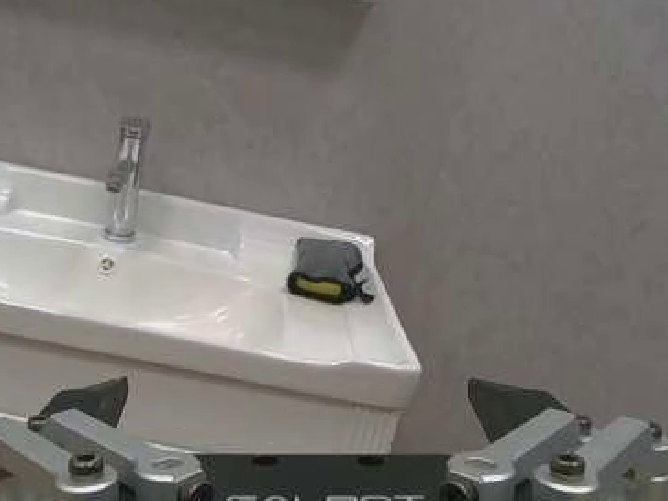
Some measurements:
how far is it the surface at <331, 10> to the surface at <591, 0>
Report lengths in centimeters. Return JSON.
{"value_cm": 39.9}
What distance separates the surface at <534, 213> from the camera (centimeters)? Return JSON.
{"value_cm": 120.1}
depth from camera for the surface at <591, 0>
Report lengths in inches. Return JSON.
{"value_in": 43.9}
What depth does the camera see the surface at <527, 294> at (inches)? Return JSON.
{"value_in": 48.7}
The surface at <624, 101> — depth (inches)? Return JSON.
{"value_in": 45.7}
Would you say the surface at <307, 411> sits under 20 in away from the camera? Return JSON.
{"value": false}
